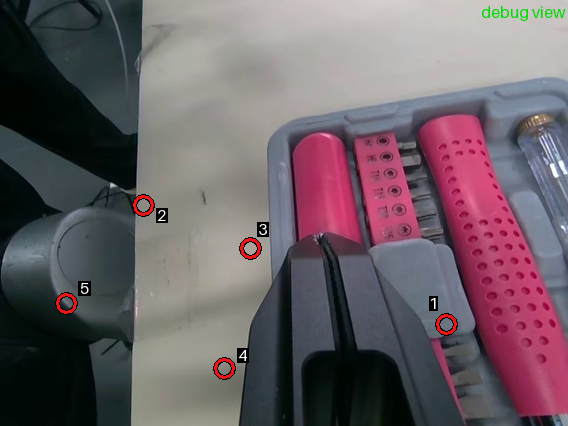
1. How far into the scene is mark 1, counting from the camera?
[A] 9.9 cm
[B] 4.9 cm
[A] 9.9 cm
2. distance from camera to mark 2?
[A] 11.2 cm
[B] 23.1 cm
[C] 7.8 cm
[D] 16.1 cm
[D] 16.1 cm
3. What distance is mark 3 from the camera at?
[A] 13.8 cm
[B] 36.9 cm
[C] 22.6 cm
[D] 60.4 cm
[A] 13.8 cm
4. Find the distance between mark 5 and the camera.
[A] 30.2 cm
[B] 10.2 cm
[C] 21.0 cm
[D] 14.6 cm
[C] 21.0 cm
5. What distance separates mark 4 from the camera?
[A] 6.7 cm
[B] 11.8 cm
[B] 11.8 cm
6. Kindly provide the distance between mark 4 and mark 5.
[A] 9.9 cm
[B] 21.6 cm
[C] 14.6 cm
[C] 14.6 cm
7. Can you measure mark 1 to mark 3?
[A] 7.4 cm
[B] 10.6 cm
[A] 7.4 cm
